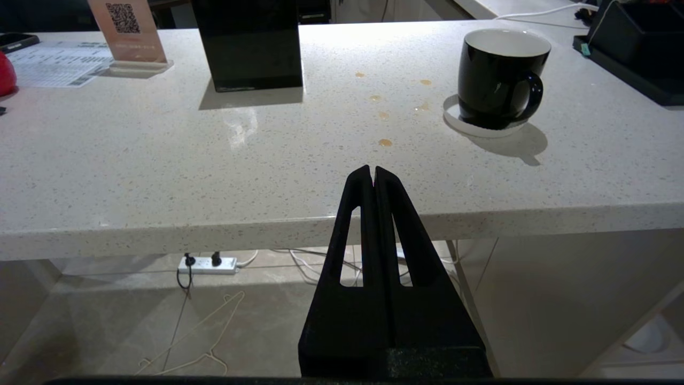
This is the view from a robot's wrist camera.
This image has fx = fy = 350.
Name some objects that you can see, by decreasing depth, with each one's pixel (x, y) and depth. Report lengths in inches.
white power strip: [203, 265], 52.8 in
white paper sheet: [48, 63], 24.7 in
black rectangular box: [248, 44], 19.0 in
white coaster: [451, 109], 18.1 in
black tray: [663, 91], 18.0 in
black mug: [500, 85], 14.9 in

